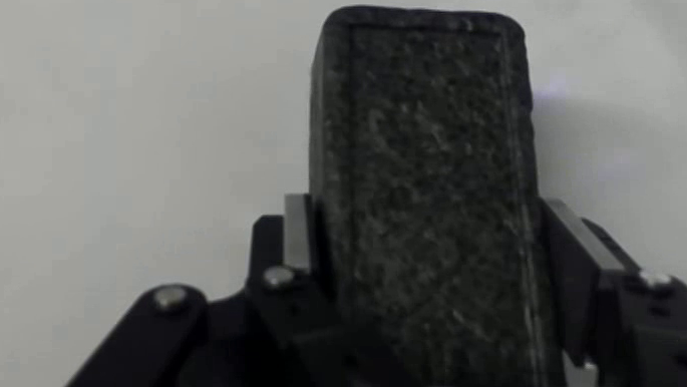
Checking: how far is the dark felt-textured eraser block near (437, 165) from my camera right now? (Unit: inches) Depth: 6.0in.
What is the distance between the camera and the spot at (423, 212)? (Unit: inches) It's about 5.9in away.
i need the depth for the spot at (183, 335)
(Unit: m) 0.108m, roughly.
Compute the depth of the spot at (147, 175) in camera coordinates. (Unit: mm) Depth: 174mm.
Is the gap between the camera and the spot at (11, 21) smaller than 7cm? no
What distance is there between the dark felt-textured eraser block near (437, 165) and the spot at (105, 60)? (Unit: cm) Around 8.8cm, point to point.
